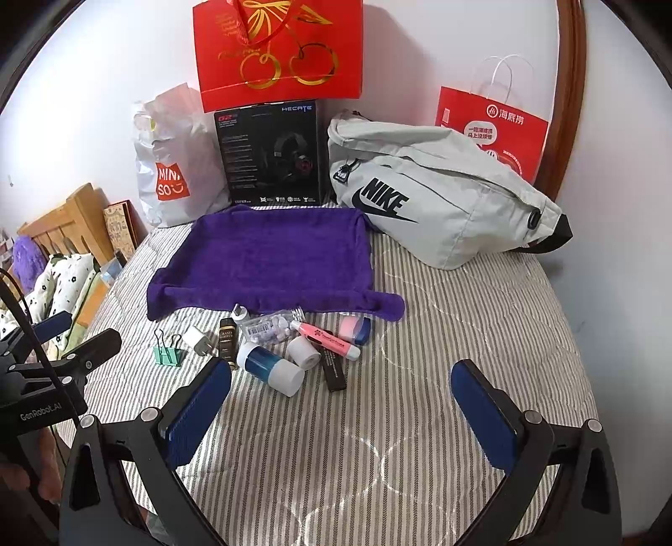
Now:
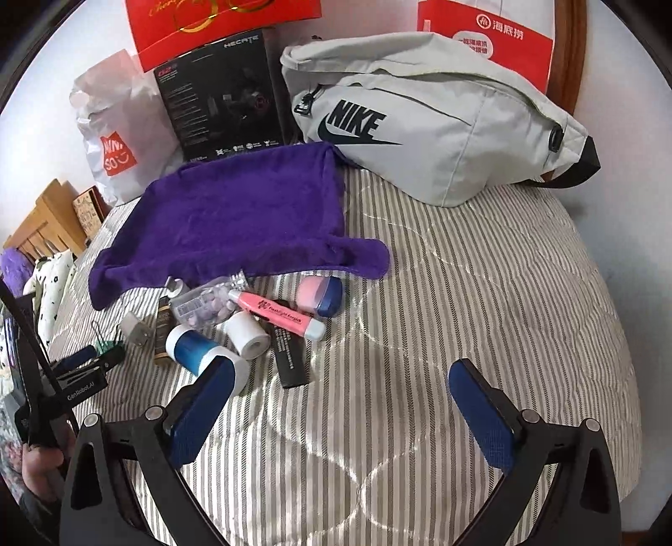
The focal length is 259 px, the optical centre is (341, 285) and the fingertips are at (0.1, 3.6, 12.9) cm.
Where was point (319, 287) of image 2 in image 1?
[356, 324]
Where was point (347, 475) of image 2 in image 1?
[372, 453]
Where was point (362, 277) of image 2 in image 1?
[384, 320]
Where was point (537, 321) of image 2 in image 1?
[506, 355]
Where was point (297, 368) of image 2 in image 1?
[340, 378]
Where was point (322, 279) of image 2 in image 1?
[358, 319]
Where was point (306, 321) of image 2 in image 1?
[347, 346]
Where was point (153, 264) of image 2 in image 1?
[217, 291]
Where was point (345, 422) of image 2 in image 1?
[372, 416]
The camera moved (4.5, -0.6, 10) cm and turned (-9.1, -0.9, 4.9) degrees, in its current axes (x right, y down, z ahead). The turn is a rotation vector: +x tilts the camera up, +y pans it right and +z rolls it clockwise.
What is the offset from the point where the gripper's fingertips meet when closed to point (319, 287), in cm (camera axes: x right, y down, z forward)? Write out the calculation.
Same point in image 1: (356, 324)
Lens distortion: small
Without the rotation = (356, 324) rotated by (9.1, 0.9, -4.9) degrees = (361, 281)
Parallax in x = 361 − 319 = 42 px
Pixels from centre = 361 − 341 = 20 px
Depth = (focal length × move right − pixels from centre × move ahead) ÷ parallax = (259 × 4.5 − 20 × 10) ÷ 42 = (1165.5 − 200) ÷ 42 = 965.5 ÷ 42 = 23.0 cm
Right of the camera = (x − centre x) × depth ÷ focal length = (319 − 341) × 23.0 ÷ 259 = -2.0 cm
Down from the camera = (y − centre y) × depth ÷ focal length = (287 − 285) × 23.0 ÷ 259 = 0.2 cm
From the fingertips = (right, down, depth) − fingertips = (-2.0, 0.2, 23.0) − (0.1, 3.6, 12.9) = (-2.1, -3.4, 10.1) cm
If I closed now, would that point be between the fingertips? no
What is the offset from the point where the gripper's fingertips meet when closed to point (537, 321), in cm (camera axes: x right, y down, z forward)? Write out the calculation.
Same point in image 1: (506, 355)
Lens distortion: noticeable, but triangulation still works here
Without the rotation = (506, 355) rotated by (9.1, 0.9, -4.9) degrees = (511, 299)
Parallax in x = 511 − 537 = -26 px
Pixels from centre = 511 − 341 = 170 px
Depth = (focal length × move right − pixels from centre × move ahead) ÷ parallax = (259 × 4.5 − 170 × 10) ÷ (-26) = (1165.5 − 1700) ÷ (-26) = -534.5 ÷ (-26) = 20.6 cm
Right of the camera ≈ 19.9 cm
Down from the camera ≈ 3.7 cm
From the fingertips = (right, down, depth) − fingertips = (19.9, 3.7, 20.6) − (0.1, 3.6, 12.9) = (19.8, 0.1, 7.7) cm
If I closed now, would that point be between the fingertips? no
